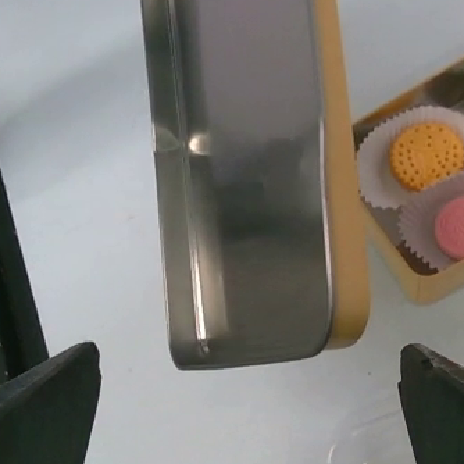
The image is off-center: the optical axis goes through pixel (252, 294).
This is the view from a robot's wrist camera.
Q: camera frame is x right, y down, z forward. where is the orange cookie, in cm?
A: [11.5, -9.2, 35.5]
